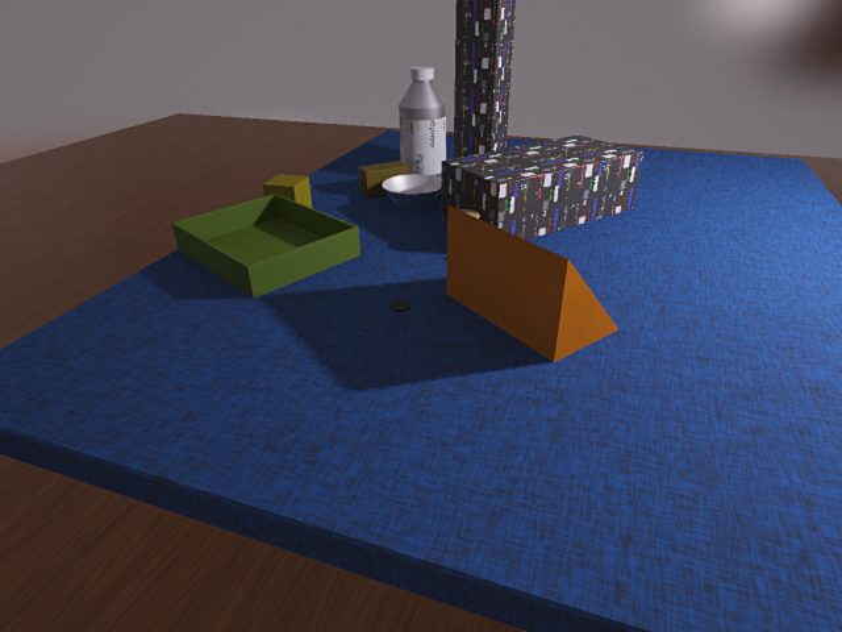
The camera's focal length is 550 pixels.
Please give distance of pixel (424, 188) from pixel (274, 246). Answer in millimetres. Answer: 239 millimeters
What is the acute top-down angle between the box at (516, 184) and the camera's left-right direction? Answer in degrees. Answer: 32°
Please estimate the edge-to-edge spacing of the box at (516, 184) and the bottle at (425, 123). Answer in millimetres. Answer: 118 millimeters
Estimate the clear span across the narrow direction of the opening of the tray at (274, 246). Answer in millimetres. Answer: 125 millimeters
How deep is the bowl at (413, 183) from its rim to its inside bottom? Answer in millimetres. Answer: 19 millimeters
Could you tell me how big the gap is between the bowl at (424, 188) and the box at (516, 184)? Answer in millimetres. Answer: 29 millimeters
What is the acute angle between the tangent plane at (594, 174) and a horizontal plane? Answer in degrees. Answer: 90°
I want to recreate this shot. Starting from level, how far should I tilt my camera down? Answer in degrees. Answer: 31°
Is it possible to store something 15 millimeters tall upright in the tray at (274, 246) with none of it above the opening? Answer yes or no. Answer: yes
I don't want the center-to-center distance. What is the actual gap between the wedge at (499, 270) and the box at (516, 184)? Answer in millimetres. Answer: 55 millimeters
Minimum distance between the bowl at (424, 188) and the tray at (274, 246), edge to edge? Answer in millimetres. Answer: 114 millimeters
